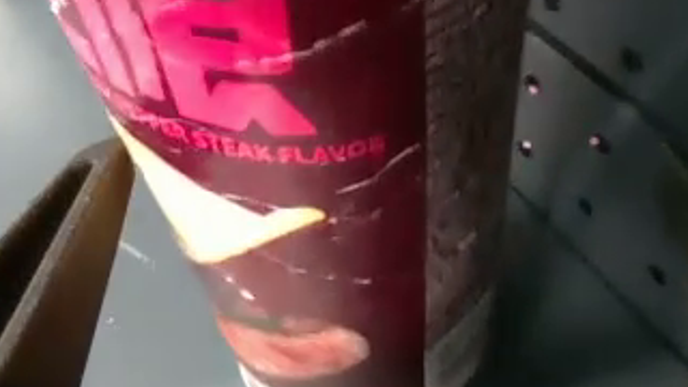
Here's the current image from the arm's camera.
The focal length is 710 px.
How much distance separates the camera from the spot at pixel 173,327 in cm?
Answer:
around 21.2 centimetres
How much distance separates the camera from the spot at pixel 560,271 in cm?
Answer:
around 19.9 centimetres
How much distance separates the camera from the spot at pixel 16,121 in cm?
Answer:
around 26.0 centimetres
